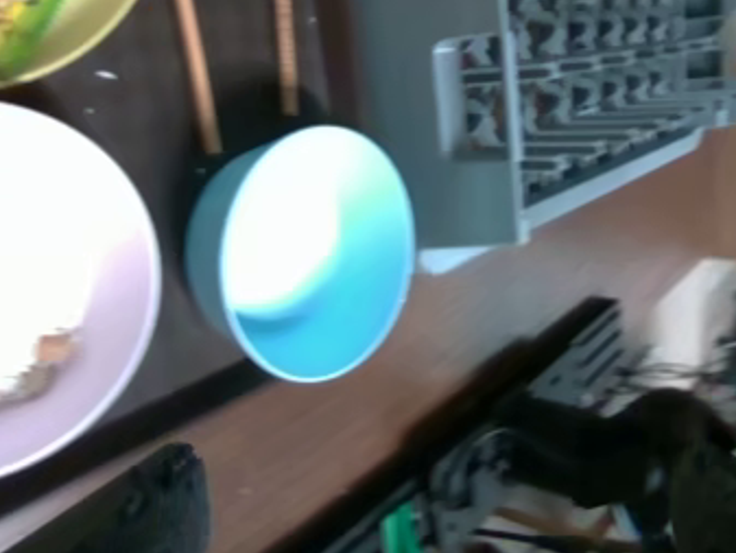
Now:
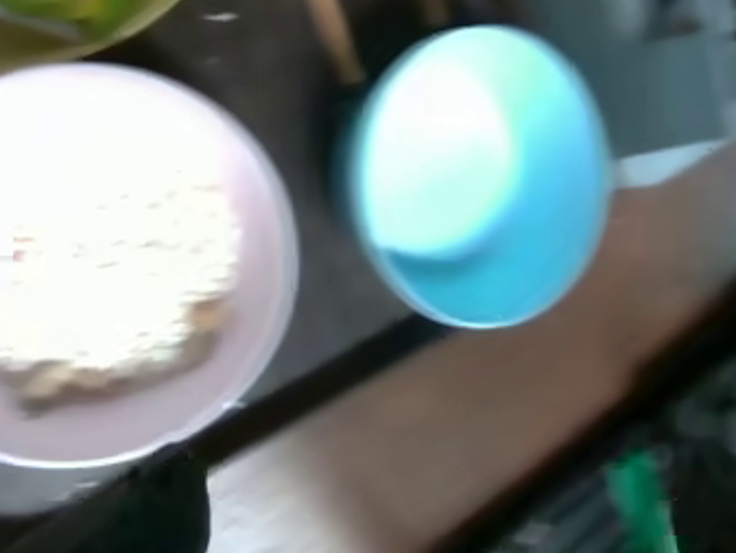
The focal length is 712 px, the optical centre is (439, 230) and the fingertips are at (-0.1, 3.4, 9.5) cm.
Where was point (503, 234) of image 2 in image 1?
[326, 301]
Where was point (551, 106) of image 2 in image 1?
[378, 199]
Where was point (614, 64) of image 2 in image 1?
[426, 173]
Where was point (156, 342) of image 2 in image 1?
out of view
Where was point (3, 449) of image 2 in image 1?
out of view
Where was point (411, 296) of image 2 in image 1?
[247, 346]
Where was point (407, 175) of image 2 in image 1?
[251, 240]
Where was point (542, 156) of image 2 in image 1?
[366, 239]
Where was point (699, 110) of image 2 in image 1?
[495, 221]
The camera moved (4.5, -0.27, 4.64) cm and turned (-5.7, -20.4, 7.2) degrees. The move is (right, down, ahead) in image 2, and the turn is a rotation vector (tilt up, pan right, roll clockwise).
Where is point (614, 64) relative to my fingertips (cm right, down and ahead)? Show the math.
Match in image 1: (426, 173)
Lens distortion: small
Without the rotation = (426, 173) rotated by (5.7, 20.4, -7.2) degrees = (678, 80)
Parallax in x = 678 − 614 = 64 px
Pixels from centre = 678 − 439 = 239 px
Depth = (focal length × move right − pixels from centre × move ahead) / parallax = (712 × 4.5 − 239 × 4.64) / 64 = (3204 − 1108.96) / 64 = 2095.04 / 64 = 32.7 cm
Right of the camera = (x − centre x) × depth / focal length = (614 − 439) × 32.7 / 712 = 8.0 cm
Down from the camera = (y − centre y) × depth / focal length = (64 − 230) × 32.7 / 712 = -7.6 cm
From the fingertips = (right, down, depth) − fingertips = (8.0, -7.6, 32.7) − (-0.1, 3.4, 9.5) = (8.1, -11.0, 23.2) cm
If I closed now, would that point be between the fingertips? no
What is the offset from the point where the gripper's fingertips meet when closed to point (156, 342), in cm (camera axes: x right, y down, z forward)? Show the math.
Match in image 1: out of view, so can't triangulate
Depth by eye ≈ 24.8 cm
Right of the camera = (x − centre x) × depth / focal length = (156 − 439) × 24.8 / 712 = -9.9 cm
Down from the camera = (y − centre y) × depth / focal length = (342 − 230) × 24.8 / 712 = 3.9 cm
From the fingertips = (right, down, depth) − fingertips = (-9.9, 3.9, 24.8) − (-0.1, 3.4, 9.5) = (-9.8, 0.5, 15.3) cm
If I closed now, would that point be between the fingertips? no
